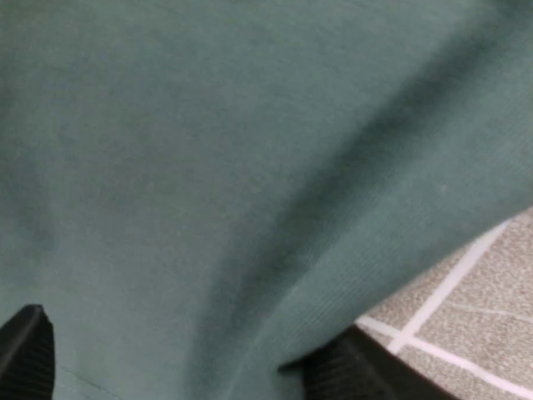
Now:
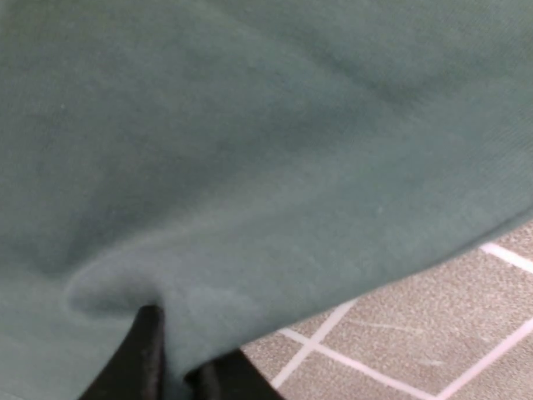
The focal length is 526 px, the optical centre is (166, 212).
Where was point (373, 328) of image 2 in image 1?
[485, 316]
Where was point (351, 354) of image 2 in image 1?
[455, 349]
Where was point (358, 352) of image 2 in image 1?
[465, 346]
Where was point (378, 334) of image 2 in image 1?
[491, 324]
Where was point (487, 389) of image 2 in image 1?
out of view
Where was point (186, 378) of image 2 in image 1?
on the gripper
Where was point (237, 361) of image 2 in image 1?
on the gripper
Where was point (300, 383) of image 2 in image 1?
hidden
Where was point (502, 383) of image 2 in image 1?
out of view
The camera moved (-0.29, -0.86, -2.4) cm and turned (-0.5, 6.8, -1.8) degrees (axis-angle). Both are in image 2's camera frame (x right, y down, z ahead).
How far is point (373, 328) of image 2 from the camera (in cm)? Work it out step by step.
Match in image 1: (485, 316)
Lens distortion: small
Without the rotation = (485, 316) rotated by (0.5, -6.8, 1.8) degrees = (402, 314)
Shift in x = 402 − 373 = 29 px
Pixels from centre = 402 − 166 = 236 px
Depth = (focal length × move right − pixels from centre × move ahead) ÷ shift = (526 × (-0.29) − 236 × (-2.4)) ÷ 29 = (-152.54 − (-566.4)) ÷ 29 = 413.86 ÷ 29 = 14.3 cm
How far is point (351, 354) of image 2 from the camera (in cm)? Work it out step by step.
Match in image 1: (455, 349)
Lens distortion: small
Without the rotation = (455, 349) rotated by (0.5, -6.8, 1.8) degrees = (374, 344)
Shift in x = 374 − 351 = 23 px
Pixels from centre = 374 − 166 = 208 px
Depth = (focal length × move right − pixels from centre × move ahead) ÷ shift = (526 × (-0.29) − 208 × (-2.4)) ÷ 23 = (-152.54 − (-499.2)) ÷ 23 = 346.66 ÷ 23 = 15.1 cm
